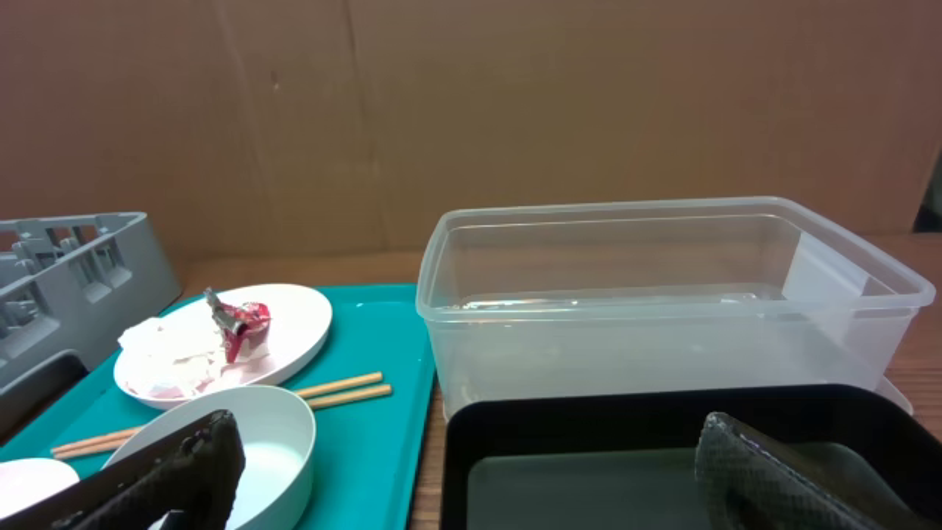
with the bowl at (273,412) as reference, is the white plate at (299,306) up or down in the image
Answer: up
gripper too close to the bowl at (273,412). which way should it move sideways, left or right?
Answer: right
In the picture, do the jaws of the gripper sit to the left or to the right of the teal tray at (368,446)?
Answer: right
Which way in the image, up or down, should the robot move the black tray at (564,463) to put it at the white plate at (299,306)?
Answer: up
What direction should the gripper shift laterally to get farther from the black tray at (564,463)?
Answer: left
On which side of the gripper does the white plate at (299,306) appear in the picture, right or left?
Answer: left
